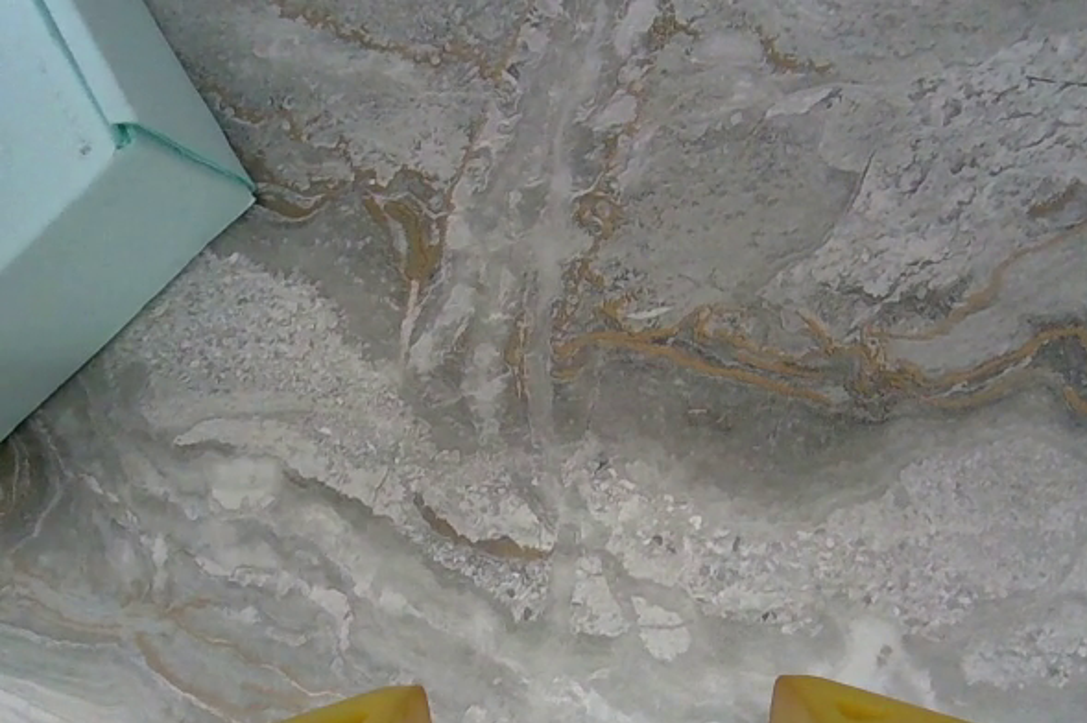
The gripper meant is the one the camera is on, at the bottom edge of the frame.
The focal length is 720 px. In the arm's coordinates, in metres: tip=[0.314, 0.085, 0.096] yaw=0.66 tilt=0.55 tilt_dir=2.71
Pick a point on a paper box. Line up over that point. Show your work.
Paper box: at (120, 174)
Spot straight below the gripper: (693, 604)
Error right in the picture: about -0.126 m
Error up in the picture: about 0.105 m
Picture right, in the arm's axes = (cos(yaw), sin(yaw)) = (cos(0.66), sin(0.66)) = (0.790, 0.613)
Picture up, in the arm's axes = (-sin(yaw), cos(yaw)) = (-0.613, 0.790)
Move = error right * picture right + error up * picture up = -0.126 * (0.790, 0.613) + 0.105 * (-0.613, 0.790) = (-0.164, 0.006) m
Target = tip + move = (0.314, 0.085) + (-0.164, 0.006) = (0.150, 0.091) m
Length of the move = sqrt((-0.164)^2 + 0.006^2) = 0.164 m
Lined up before the move (within 0.02 m)? 0.164 >= 0.02, so no
